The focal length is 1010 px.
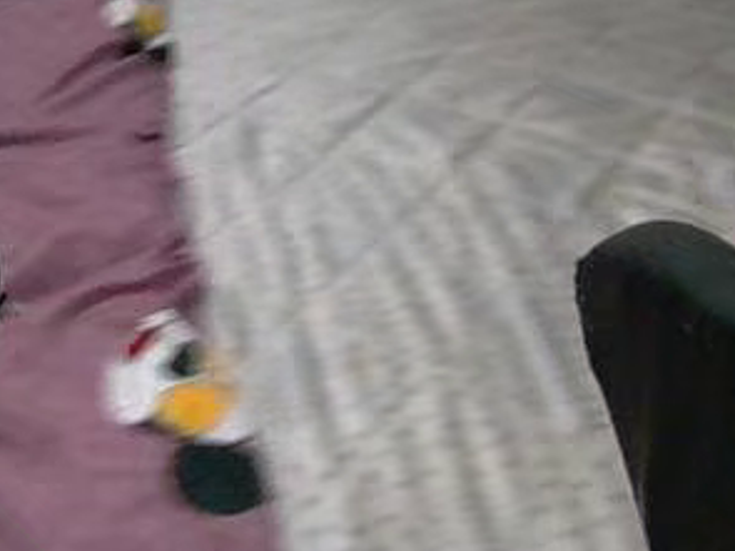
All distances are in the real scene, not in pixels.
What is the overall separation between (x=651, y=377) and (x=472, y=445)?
0.486 meters

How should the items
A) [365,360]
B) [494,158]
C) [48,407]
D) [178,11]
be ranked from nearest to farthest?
1. [48,407]
2. [365,360]
3. [494,158]
4. [178,11]

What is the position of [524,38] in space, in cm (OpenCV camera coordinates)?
(14.1, -21.7, 94.2)

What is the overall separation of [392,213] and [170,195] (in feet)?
0.520

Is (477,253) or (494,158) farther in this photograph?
(494,158)

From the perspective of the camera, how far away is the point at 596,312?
108 millimetres

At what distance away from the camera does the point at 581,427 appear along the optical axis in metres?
0.589

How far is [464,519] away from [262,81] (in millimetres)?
462

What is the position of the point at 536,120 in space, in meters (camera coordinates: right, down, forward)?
(0.133, -0.125, 0.833)

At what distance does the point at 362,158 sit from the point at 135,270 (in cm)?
23.1

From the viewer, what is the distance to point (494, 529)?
53.5cm

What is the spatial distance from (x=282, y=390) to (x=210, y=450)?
0.074 m

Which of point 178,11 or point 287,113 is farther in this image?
point 178,11

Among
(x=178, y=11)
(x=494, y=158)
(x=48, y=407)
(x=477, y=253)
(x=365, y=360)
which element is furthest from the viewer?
(x=178, y=11)

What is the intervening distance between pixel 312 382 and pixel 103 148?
0.830 ft

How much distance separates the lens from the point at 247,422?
0.555 metres

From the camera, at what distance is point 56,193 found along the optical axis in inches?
26.61

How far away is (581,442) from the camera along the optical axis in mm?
581

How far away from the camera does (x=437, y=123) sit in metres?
0.824

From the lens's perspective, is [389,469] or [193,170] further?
[193,170]

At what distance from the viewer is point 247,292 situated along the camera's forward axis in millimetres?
658

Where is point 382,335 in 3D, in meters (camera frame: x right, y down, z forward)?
(0.008, 0.036, 0.634)

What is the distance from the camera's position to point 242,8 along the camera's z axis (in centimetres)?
97.3
